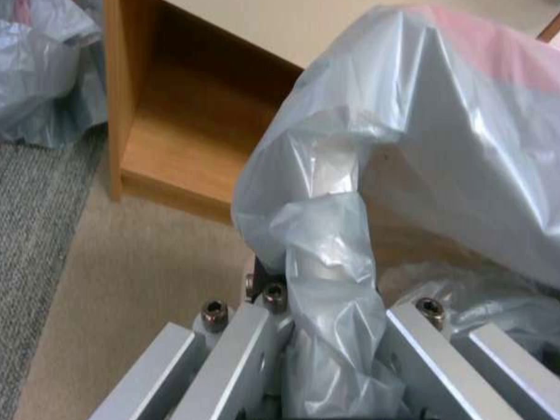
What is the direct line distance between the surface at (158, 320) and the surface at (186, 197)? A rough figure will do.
roughly 6 inches

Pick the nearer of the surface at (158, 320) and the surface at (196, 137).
the surface at (158, 320)

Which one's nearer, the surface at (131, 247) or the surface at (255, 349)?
the surface at (255, 349)

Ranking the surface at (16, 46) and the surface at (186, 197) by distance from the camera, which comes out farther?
the surface at (186, 197)

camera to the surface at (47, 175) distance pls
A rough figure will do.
roughly 17 inches

